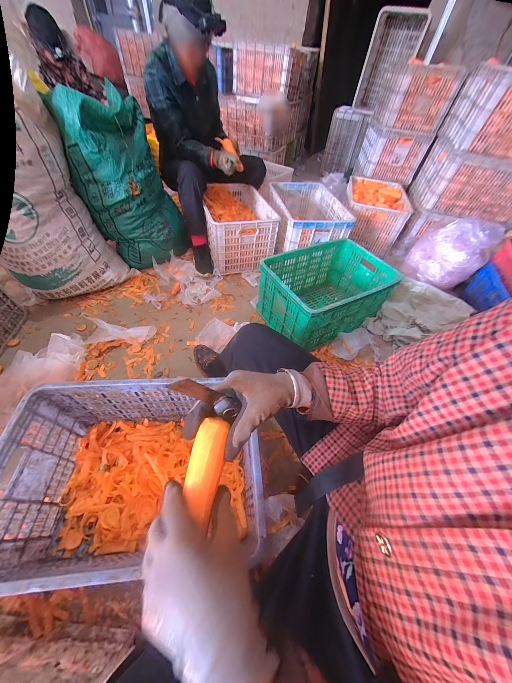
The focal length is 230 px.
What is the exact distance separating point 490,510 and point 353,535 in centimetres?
16.4

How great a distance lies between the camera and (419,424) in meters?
0.22

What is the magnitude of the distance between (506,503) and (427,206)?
1.66 metres

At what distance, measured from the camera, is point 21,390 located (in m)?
0.72

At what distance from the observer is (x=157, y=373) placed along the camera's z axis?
33.40 inches

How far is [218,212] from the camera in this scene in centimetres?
124.8

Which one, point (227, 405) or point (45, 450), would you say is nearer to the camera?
point (227, 405)

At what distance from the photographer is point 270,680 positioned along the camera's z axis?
150 millimetres

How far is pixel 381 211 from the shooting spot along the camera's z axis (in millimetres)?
1266

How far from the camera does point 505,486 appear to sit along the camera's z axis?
14.9 centimetres

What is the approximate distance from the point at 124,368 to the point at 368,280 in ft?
3.60

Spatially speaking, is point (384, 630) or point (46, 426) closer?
point (384, 630)

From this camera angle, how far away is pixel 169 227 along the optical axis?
1.15 meters

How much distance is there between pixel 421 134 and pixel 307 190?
2.413 feet

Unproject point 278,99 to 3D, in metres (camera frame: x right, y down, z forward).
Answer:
(0.180, -1.951, 1.822)

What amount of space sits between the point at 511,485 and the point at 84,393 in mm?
702

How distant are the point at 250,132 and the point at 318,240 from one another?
1366 millimetres

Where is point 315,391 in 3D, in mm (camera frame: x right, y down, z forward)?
(84, 71, 321)

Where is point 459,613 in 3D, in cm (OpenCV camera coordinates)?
(13.3, 17.7, 14.7)

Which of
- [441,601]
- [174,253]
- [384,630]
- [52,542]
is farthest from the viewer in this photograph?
[174,253]

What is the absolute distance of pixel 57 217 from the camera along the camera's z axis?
2.784 feet

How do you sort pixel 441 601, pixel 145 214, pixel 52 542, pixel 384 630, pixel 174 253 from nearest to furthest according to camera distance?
pixel 441 601
pixel 384 630
pixel 52 542
pixel 145 214
pixel 174 253

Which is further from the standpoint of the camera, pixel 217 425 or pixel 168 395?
pixel 168 395
